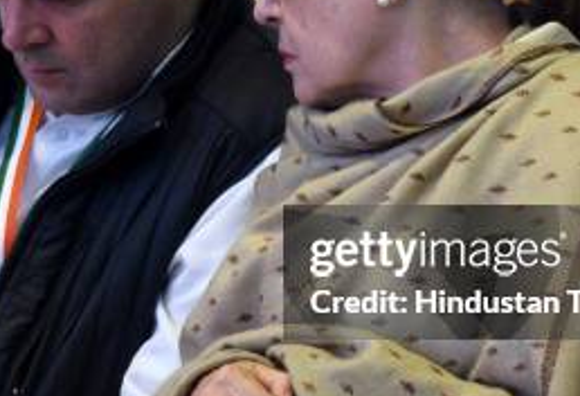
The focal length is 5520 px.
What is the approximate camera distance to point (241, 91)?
6.91 metres

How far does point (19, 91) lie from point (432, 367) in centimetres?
161

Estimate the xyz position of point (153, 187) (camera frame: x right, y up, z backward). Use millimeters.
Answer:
(-168, 13, -6834)

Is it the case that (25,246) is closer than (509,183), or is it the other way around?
(509,183)

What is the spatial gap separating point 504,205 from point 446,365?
0.18 m

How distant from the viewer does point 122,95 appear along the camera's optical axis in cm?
696

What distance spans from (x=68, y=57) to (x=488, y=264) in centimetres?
116

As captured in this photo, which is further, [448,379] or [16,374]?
[16,374]

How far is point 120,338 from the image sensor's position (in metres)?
6.79

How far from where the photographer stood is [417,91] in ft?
19.8

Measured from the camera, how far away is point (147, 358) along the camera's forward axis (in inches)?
260

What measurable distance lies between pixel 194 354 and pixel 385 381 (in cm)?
59

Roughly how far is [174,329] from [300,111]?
424 mm

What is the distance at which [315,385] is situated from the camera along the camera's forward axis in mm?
5783

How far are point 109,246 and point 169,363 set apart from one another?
13.0 inches

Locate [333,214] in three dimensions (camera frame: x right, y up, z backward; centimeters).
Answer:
(5, -2, -607)

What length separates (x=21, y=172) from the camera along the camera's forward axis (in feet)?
23.2

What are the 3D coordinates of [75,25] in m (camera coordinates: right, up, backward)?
(-0.27, 0.21, -6.81)

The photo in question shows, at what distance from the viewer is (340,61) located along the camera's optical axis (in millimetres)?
6220

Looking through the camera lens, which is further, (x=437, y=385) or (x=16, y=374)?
(x=16, y=374)

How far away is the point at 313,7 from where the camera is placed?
20.5ft
